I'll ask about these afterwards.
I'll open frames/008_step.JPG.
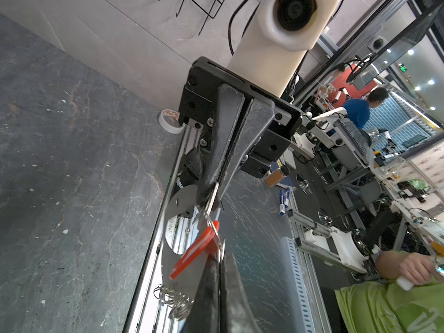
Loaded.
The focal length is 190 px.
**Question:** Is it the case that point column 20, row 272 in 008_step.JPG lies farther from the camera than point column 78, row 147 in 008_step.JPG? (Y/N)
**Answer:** N.

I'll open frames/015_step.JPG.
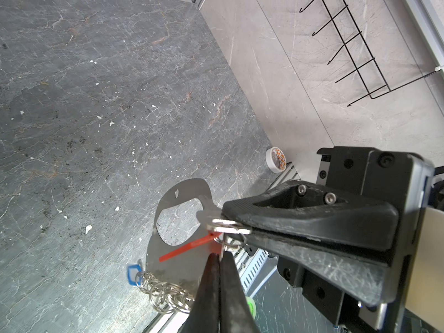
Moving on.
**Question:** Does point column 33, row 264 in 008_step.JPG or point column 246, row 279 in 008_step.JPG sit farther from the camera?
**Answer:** Point column 246, row 279 in 008_step.JPG.

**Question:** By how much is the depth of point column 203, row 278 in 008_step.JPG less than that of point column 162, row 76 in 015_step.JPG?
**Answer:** 43.0cm.

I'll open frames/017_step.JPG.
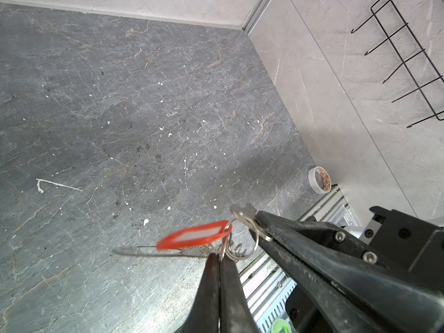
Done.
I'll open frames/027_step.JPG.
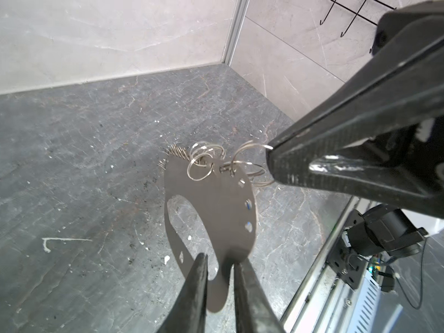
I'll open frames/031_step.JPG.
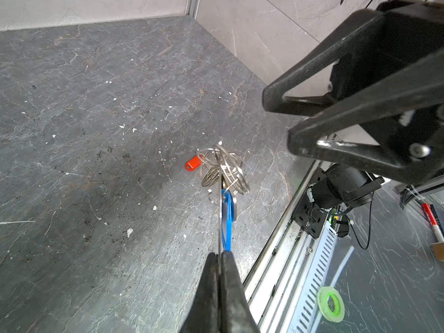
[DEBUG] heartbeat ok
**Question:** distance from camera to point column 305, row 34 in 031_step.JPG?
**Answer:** About 58.4cm.

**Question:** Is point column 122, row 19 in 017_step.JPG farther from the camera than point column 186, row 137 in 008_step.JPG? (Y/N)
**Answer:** N.

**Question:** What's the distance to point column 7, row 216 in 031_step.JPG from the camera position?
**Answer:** About 26.2cm.

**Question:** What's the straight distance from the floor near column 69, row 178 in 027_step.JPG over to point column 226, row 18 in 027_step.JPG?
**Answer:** About 76.5cm.

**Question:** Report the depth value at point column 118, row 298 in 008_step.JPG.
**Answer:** About 33.7cm.

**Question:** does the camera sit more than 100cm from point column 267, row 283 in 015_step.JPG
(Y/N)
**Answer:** N.

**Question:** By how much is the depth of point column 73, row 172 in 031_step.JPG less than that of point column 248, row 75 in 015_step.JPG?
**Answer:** 43.3cm.

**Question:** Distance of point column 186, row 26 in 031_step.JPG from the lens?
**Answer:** About 68.1cm.

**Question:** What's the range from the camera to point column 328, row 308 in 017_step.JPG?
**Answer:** About 8.4cm.

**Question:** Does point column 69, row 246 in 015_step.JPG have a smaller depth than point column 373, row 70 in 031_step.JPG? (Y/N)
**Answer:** N.

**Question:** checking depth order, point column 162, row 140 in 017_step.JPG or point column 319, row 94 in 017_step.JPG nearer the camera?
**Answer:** Point column 162, row 140 in 017_step.JPG.

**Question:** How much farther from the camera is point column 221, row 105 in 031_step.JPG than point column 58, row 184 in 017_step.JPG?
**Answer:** 20.3cm.

